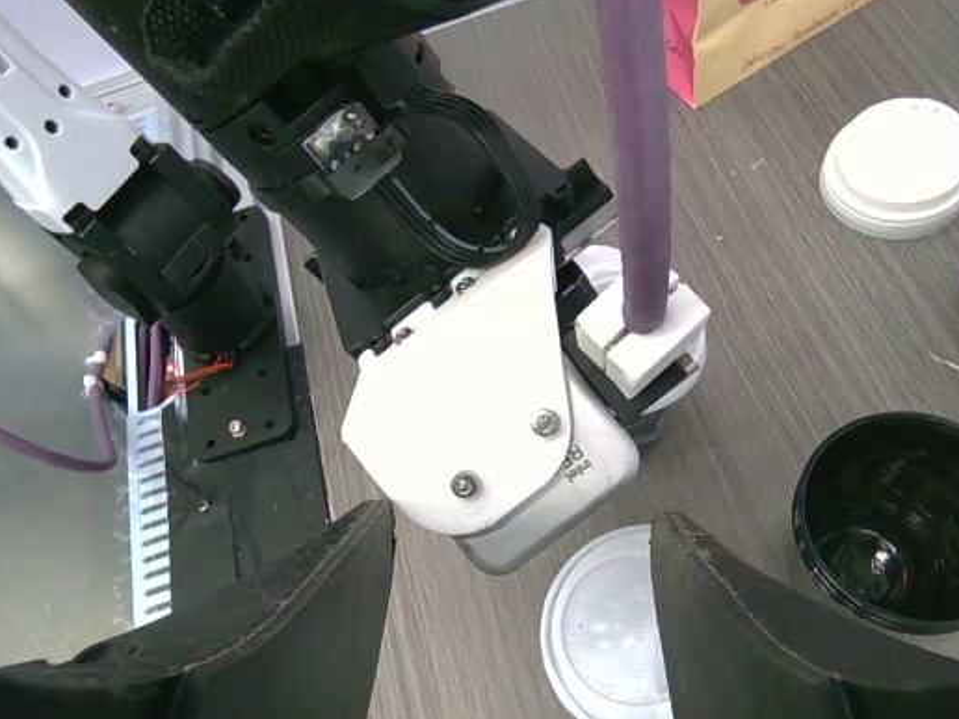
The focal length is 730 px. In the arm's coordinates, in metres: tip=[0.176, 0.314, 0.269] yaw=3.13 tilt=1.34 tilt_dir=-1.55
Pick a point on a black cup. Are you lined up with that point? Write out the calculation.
Black cup: at (915, 515)
Spot straight below the gripper: (518, 527)
Error right in the image ≈ 0.155 m
Error up in the image ≈ 0.069 m
Image right, in the arm's axes = (cos(yaw), sin(yaw)) = (cos(3.13), sin(3.13)) = (-1.000, 0.012)
Image up, in the arm's axes = (-sin(yaw), cos(yaw)) = (-0.012, -1.000)
Move = error right * image right + error up * image up = 0.155 * (-1.000, 0.012) + 0.069 * (-0.012, -1.000) = (-0.156, -0.067) m
Target = tip + move = (0.176, 0.314) + (-0.156, -0.067) = (0.020, 0.247) m
Length of the move = sqrt((-0.156)^2 + (-0.067)^2) = 0.170 m
Lined up (within 0.02 m)? 0.170 >= 0.02, so no
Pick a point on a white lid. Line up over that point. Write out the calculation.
White lid: at (904, 166)
Spot straight below the gripper: (518, 527)
Error right in the image ≈ 0.202 m
Error up in the image ≈ 0.296 m
Image right, in the arm's axes = (cos(yaw), sin(yaw)) = (cos(3.13), sin(3.13)) = (-1.000, 0.012)
Image up, in the arm's axes = (-sin(yaw), cos(yaw)) = (-0.012, -1.000)
Move = error right * image right + error up * image up = 0.202 * (-1.000, 0.012) + 0.296 * (-0.012, -1.000) = (-0.206, -0.294) m
Target = tip + move = (0.176, 0.314) + (-0.206, -0.294) = (-0.030, 0.020) m
Length of the move = sqrt((-0.206)^2 + (-0.294)^2) = 0.359 m
Lined up before moving (within 0.02 m)? 0.359 >= 0.02, so no
